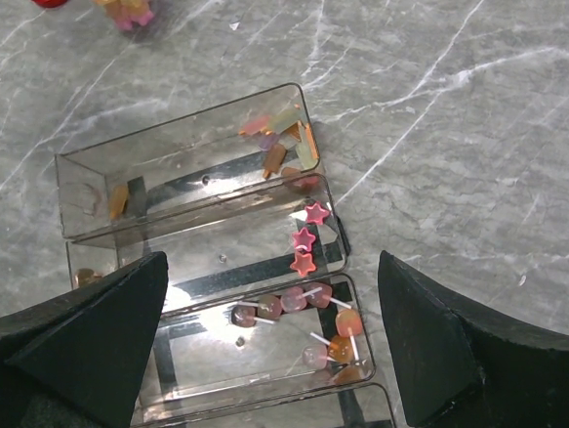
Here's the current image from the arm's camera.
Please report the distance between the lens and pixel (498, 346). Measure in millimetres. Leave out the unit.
65

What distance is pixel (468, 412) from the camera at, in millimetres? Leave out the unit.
74

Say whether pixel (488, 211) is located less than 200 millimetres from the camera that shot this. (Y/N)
N

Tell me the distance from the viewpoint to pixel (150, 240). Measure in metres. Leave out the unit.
0.382

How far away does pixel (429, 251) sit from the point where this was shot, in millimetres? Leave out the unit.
332

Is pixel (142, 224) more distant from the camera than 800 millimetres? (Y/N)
N

